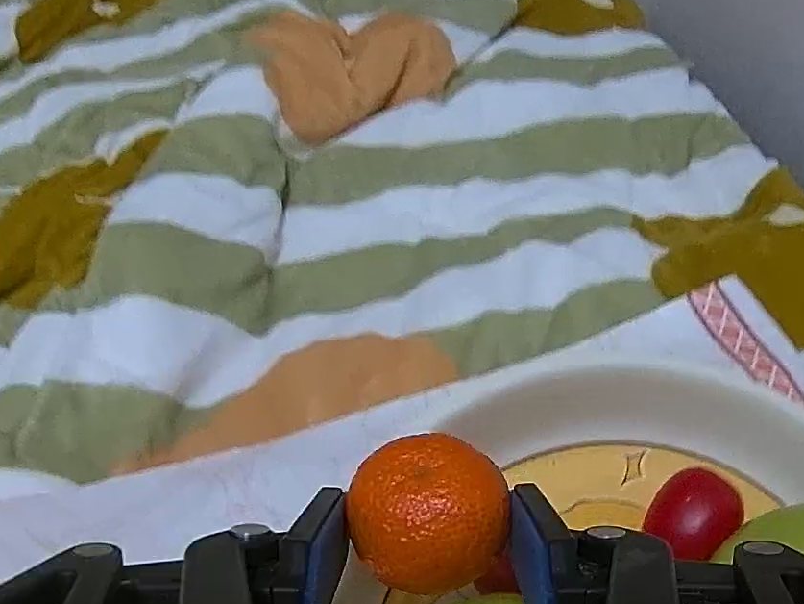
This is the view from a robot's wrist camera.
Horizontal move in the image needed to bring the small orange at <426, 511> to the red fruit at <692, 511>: right.
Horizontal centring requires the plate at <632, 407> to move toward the left.
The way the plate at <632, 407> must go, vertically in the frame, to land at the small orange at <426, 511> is down.
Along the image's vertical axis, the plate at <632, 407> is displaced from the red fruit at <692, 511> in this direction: up.
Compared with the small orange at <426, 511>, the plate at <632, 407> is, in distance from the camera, farther.
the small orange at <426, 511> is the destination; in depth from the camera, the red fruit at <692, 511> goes closer
